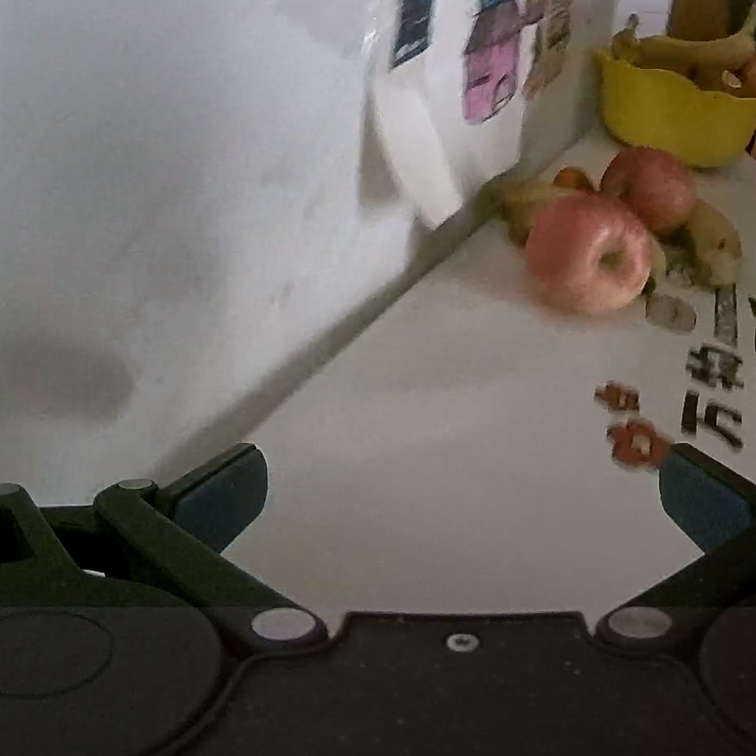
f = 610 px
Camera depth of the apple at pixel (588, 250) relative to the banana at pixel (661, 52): closer.
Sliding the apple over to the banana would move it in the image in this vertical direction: up.
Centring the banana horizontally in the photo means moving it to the left.
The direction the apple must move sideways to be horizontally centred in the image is left.
